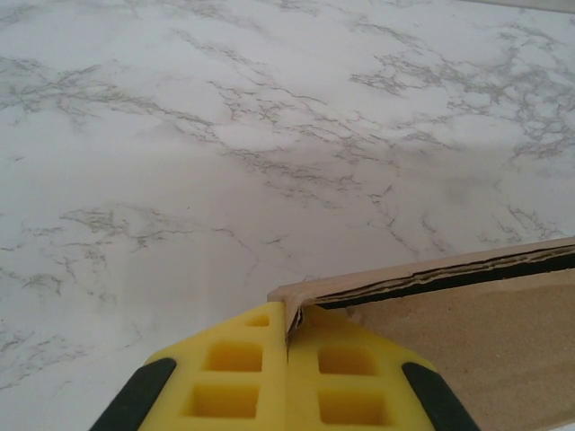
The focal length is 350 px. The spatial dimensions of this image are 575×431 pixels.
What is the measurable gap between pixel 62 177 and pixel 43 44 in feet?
0.507

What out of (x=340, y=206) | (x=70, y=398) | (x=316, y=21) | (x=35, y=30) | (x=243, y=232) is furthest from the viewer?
(x=316, y=21)

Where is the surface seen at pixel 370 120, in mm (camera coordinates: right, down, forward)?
(89, -98, 370)

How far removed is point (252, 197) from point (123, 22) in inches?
9.62

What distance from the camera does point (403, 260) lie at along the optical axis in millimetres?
306

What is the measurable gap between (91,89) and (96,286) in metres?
0.189

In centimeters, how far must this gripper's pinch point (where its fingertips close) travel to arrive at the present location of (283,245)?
19.8

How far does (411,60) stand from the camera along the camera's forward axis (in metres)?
0.424

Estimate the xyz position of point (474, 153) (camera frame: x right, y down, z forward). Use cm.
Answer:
(20.3, -6.6, 37.7)

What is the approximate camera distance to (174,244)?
0.910 feet

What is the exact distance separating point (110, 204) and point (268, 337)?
0.253 meters

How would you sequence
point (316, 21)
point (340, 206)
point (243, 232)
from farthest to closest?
1. point (316, 21)
2. point (340, 206)
3. point (243, 232)

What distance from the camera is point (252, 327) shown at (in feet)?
0.256

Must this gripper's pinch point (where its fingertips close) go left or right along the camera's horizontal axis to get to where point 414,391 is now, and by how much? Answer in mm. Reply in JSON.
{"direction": "right", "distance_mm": 20}

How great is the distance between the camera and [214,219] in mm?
292

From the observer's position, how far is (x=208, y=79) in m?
0.355

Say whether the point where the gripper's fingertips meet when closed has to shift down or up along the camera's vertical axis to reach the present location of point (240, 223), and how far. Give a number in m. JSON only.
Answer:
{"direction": "up", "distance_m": 0.022}

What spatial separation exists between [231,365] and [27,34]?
1.360ft

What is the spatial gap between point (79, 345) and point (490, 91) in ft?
1.624

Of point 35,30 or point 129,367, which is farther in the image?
point 35,30

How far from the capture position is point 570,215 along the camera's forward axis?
363 millimetres

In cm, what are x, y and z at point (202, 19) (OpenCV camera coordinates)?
(-9.4, -21.8, 39.1)

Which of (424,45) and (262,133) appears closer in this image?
(262,133)

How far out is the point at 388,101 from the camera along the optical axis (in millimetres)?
387

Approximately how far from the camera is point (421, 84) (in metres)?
0.408

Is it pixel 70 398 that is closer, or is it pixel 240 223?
pixel 70 398

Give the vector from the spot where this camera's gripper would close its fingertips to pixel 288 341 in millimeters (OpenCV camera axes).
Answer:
(0, -4, -24)
